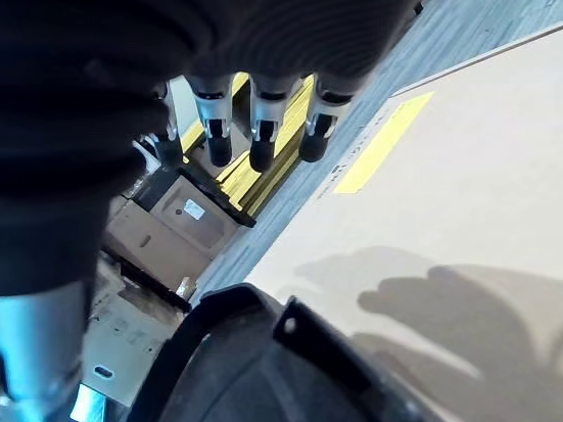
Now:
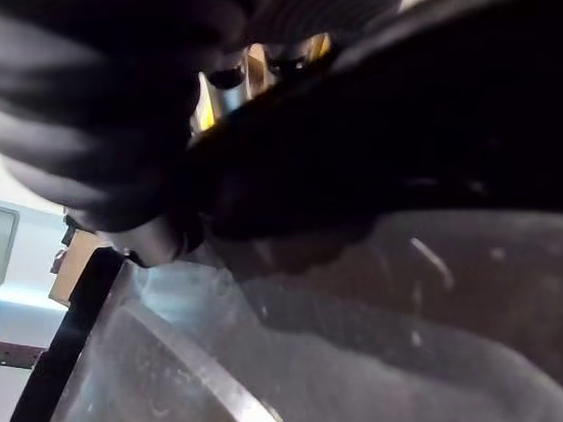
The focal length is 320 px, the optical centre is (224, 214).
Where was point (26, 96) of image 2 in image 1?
on the gripper
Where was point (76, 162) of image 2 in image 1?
on the gripper
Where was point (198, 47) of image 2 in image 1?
on the gripper
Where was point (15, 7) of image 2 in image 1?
on the gripper
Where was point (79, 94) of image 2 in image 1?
on the gripper
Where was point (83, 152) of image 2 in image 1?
on the gripper
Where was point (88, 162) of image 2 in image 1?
on the gripper
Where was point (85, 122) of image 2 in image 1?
on the gripper
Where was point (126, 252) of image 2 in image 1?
on the gripper
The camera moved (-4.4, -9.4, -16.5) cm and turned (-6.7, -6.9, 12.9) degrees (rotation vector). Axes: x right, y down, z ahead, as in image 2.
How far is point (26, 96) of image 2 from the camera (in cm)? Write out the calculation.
In image 1: it moves with the camera, so can't triangulate
Estimated depth ≈ 5.2 cm
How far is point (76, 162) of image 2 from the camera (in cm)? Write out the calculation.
In image 1: it moves with the camera, so can't triangulate
Estimated depth ≈ 6.3 cm
